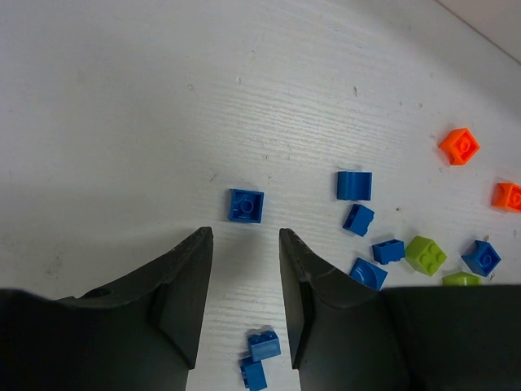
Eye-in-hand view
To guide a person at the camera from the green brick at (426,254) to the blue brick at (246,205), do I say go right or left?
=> left
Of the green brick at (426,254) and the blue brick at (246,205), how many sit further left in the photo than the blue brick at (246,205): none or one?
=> none
